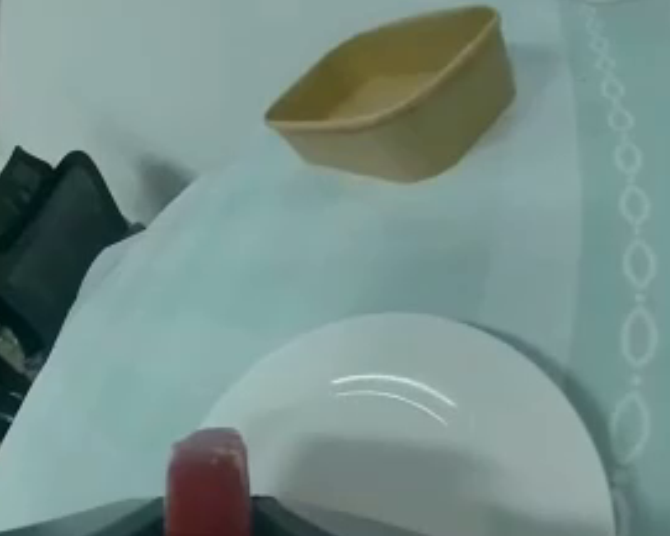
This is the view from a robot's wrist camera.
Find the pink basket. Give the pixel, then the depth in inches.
not in the image
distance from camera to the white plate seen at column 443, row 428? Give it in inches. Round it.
5
